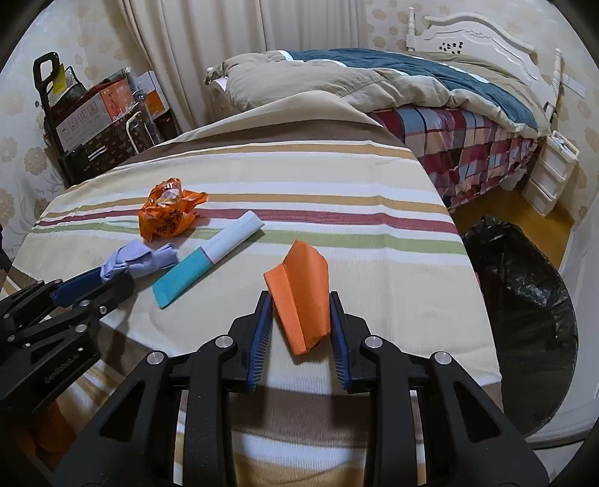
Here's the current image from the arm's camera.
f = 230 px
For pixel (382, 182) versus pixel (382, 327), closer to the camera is pixel (382, 327).
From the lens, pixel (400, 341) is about 0.11 m away.
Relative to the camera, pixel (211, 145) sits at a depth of 0.27 m.
